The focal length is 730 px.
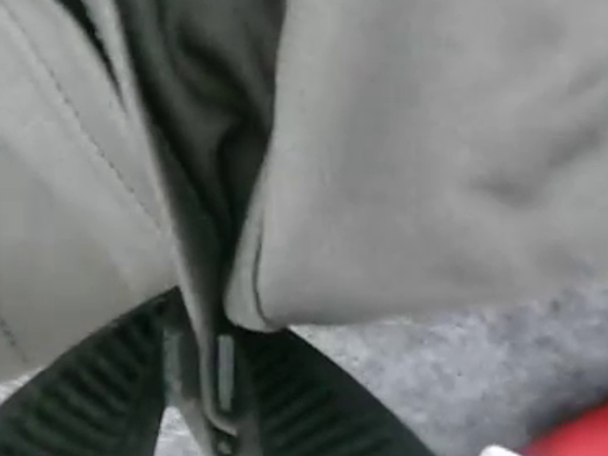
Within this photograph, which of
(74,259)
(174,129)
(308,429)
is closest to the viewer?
(308,429)

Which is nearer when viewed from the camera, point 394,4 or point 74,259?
point 394,4

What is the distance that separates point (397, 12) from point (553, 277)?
5.0 centimetres

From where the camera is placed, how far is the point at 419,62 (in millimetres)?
108

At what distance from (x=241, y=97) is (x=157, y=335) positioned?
41mm

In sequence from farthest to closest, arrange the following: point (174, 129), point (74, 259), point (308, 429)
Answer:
point (74, 259) → point (174, 129) → point (308, 429)

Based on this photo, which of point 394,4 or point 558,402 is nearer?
point 394,4

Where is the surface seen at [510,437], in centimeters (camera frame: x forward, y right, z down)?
(15.8, 4.2, 4.3)

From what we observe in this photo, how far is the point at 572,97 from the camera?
10.7cm

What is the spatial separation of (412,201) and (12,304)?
0.090 meters

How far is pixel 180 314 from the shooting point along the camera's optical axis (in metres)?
0.125

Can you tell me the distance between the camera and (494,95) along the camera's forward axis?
4.29 inches

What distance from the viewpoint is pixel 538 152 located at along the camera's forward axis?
0.111 meters

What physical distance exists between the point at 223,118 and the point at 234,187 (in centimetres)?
1.3

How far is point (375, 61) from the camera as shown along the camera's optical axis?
0.107 metres

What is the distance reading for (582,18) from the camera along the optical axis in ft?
0.336

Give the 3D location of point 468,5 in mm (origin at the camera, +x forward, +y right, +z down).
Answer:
(104, 23, -31)

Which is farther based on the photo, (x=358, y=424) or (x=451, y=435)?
(x=451, y=435)

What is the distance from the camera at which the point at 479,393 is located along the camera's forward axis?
154mm

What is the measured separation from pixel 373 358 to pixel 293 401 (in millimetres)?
53

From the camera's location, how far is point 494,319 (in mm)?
143

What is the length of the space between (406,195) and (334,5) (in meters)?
0.032

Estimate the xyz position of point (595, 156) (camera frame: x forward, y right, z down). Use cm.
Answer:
(11.0, 4.2, -1.1)
